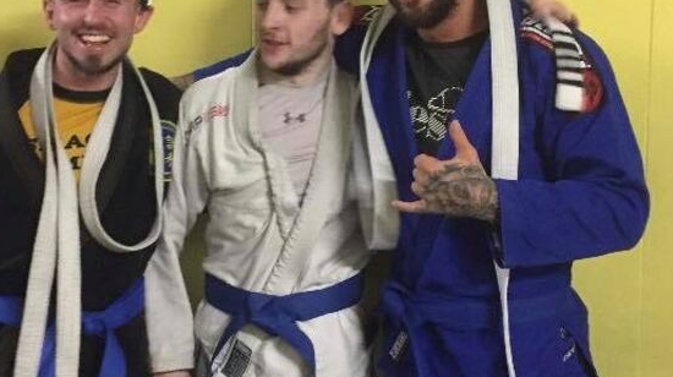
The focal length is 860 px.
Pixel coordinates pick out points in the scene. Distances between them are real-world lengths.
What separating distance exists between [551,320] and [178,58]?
1.03 meters

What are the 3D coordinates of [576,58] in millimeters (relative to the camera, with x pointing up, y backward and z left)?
(245, -1632, -449)

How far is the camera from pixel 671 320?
2.06 m

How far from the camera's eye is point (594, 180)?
5.22 ft

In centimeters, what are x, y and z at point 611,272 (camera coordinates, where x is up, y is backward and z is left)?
(-19, -206, -64)

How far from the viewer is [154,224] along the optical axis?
174cm

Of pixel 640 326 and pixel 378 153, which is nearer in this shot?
pixel 378 153

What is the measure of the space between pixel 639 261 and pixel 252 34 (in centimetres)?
105

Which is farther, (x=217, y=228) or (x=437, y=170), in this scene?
(x=217, y=228)

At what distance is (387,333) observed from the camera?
177 cm

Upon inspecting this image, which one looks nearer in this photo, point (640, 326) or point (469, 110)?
point (469, 110)

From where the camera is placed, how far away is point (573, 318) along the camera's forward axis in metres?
1.73

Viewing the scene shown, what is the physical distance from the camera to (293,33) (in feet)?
5.60

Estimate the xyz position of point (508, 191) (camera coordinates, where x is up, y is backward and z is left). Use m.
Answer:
(0.00, -1.53, -0.30)

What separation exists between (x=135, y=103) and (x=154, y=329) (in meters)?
0.48

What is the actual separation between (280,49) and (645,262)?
100 cm

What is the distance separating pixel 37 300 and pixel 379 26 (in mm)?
886

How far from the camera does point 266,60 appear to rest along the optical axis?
5.67 ft

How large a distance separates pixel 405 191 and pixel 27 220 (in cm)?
75

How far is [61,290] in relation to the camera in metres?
1.63

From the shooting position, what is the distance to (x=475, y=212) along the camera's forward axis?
1523 mm
